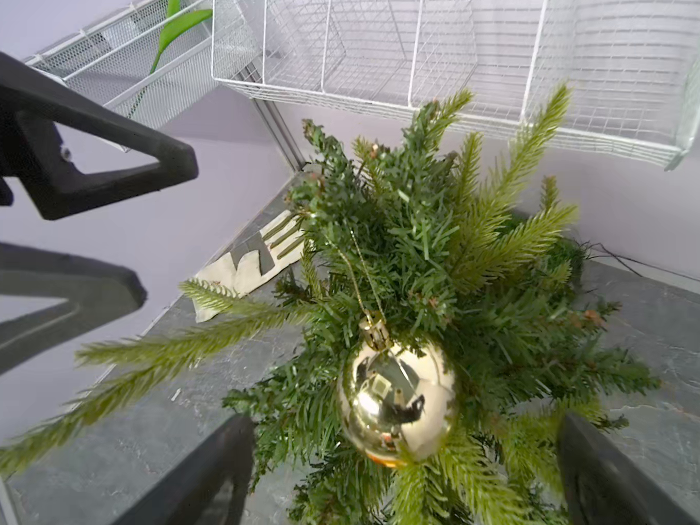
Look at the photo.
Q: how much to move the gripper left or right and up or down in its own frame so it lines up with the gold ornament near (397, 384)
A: 0.003 m to the left / 0.026 m down
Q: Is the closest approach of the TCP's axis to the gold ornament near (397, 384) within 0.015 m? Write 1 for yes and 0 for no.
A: 0
